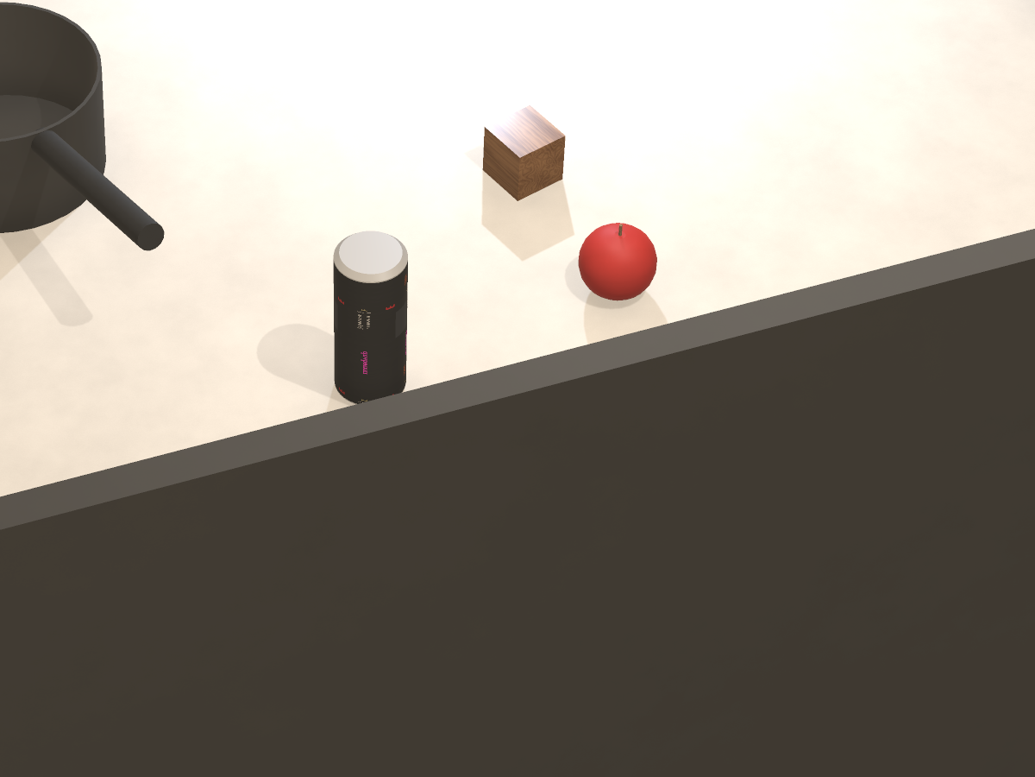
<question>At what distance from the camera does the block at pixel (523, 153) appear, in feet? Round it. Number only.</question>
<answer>7</answer>
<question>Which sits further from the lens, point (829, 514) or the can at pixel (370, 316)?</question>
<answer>can at pixel (370, 316)</answer>
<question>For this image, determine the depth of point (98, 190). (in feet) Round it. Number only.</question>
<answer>7</answer>
